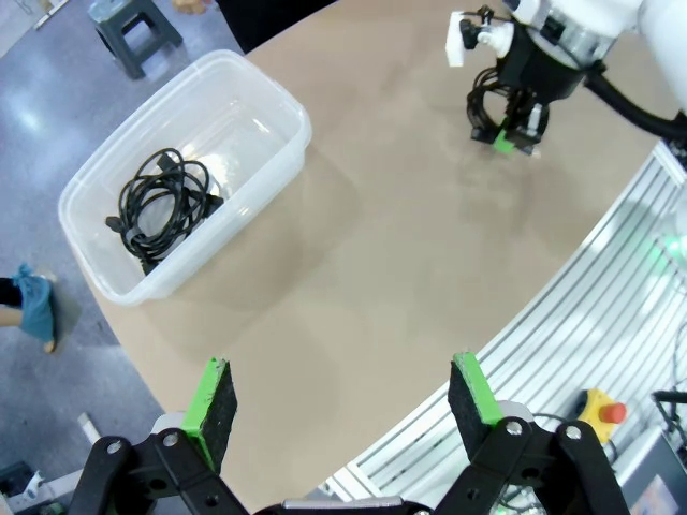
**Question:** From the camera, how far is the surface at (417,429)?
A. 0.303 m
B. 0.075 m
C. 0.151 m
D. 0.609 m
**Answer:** D. 0.609 m

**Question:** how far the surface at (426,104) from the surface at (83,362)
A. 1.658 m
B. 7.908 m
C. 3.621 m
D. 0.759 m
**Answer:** A. 1.658 m

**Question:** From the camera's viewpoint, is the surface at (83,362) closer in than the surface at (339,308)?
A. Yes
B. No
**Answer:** B. No

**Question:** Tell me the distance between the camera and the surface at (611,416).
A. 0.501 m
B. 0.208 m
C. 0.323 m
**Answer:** A. 0.501 m

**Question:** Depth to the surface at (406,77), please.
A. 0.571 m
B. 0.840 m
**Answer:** A. 0.571 m

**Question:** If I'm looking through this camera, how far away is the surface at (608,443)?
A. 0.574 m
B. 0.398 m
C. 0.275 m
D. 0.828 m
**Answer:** A. 0.574 m

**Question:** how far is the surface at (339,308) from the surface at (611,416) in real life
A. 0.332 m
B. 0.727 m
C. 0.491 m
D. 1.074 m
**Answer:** C. 0.491 m

